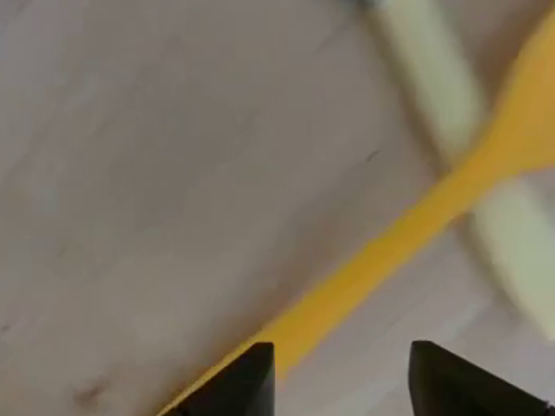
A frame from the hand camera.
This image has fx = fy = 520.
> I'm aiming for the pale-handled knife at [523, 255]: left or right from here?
Right
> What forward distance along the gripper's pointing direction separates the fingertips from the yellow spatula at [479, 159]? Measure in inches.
About 1.8 inches
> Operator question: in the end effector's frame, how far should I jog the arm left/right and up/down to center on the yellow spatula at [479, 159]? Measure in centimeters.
4.0 centimeters to the right, 3.6 centimeters up
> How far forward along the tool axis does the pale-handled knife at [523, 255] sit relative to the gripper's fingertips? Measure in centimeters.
About 5.2 centimeters
